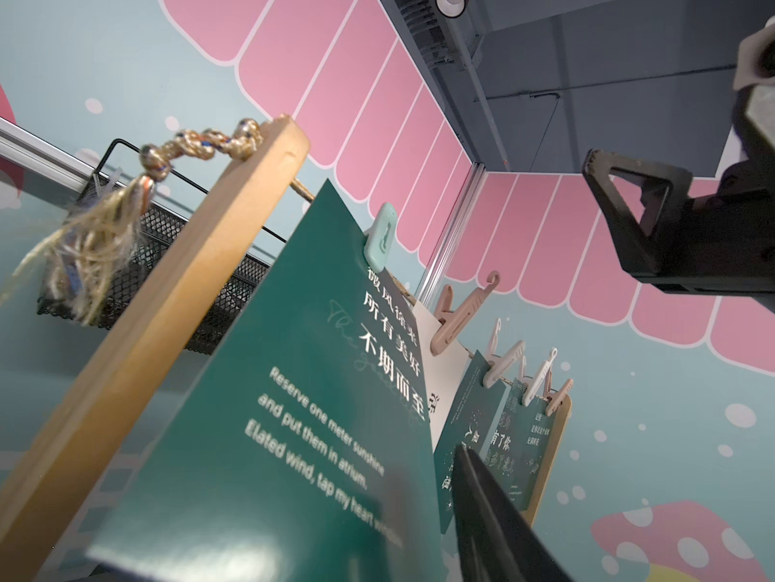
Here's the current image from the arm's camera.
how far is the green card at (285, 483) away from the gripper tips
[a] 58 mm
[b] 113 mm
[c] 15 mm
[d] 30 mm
[d] 30 mm

